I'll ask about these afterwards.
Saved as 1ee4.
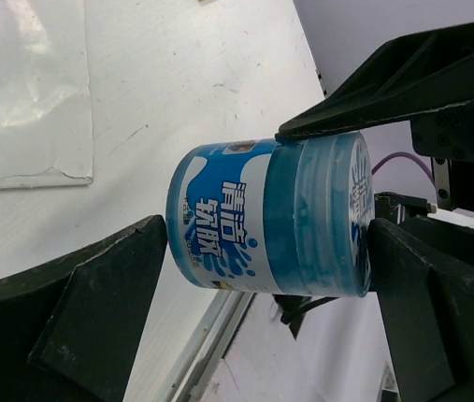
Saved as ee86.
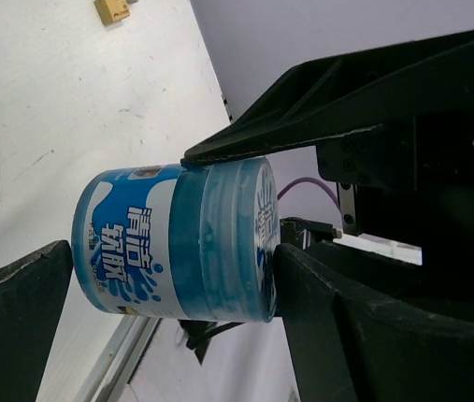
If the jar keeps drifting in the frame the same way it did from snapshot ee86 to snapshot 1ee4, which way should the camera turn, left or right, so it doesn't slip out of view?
Right
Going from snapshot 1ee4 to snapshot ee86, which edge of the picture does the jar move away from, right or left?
Right
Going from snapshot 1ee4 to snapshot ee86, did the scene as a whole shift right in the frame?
No
